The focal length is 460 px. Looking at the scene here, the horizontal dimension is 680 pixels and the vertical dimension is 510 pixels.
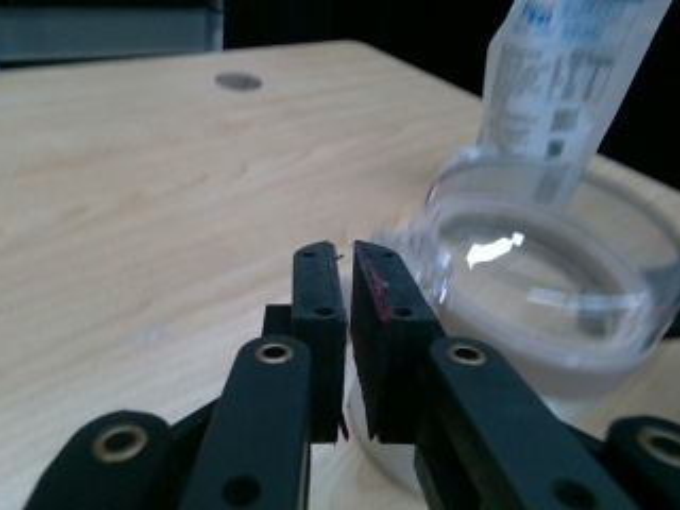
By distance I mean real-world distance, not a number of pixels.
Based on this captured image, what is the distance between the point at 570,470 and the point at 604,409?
219 mm

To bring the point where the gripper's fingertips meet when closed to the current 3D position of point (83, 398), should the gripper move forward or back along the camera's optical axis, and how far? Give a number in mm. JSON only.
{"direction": "forward", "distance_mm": 68}

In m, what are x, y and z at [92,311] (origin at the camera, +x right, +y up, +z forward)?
(-0.121, -0.028, 0.215)

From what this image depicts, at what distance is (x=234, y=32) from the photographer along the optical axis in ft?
5.606

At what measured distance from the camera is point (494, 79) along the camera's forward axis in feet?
1.018

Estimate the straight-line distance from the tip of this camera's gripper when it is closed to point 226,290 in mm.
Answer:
144

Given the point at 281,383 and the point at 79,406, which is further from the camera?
the point at 79,406

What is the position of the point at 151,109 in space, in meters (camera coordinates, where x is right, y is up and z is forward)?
(-0.164, 0.127, 0.387)

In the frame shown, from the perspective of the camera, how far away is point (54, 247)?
0.795 ft

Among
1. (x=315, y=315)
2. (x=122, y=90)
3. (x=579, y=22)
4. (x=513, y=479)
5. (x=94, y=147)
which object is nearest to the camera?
(x=513, y=479)

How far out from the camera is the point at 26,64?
1.337 metres

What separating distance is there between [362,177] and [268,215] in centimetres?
9.6

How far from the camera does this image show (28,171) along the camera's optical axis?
28.8cm

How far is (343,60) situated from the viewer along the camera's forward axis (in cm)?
58.3

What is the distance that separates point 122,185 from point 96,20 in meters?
1.446

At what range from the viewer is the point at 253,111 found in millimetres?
422

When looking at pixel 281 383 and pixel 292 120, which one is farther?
pixel 292 120

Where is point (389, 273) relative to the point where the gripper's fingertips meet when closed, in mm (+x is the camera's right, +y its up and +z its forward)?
(11, 4, -20)

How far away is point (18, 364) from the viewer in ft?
0.611

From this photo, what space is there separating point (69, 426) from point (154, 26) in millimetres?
1669

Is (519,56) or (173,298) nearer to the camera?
(173,298)

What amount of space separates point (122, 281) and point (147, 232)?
0.043 m

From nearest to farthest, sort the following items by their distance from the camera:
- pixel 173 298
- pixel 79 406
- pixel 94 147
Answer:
pixel 79 406 → pixel 173 298 → pixel 94 147

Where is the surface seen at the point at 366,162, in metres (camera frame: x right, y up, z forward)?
(0.021, 0.076, 0.385)

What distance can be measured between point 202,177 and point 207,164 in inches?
0.72

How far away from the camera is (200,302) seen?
9.20 inches

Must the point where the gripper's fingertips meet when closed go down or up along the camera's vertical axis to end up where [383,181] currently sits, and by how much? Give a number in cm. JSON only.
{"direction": "up", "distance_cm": 6.5}
